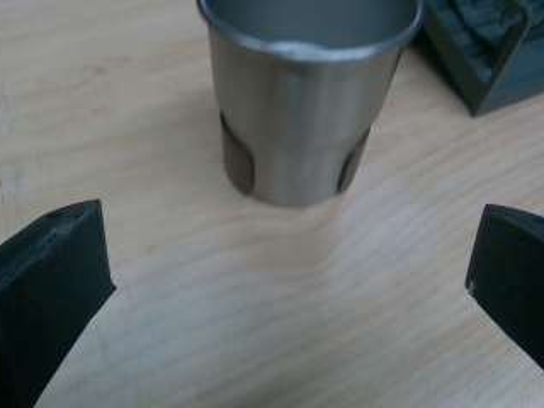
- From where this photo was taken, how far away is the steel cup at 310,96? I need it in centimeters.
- Its depth is about 12 cm.
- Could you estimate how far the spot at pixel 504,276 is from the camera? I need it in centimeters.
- About 8 cm from the camera.
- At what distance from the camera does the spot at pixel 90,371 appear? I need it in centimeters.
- Close to 13 cm.
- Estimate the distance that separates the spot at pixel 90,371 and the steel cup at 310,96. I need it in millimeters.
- Around 127 mm.
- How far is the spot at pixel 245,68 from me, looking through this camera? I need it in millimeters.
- 118 mm from the camera.
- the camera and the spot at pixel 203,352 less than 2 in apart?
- No.
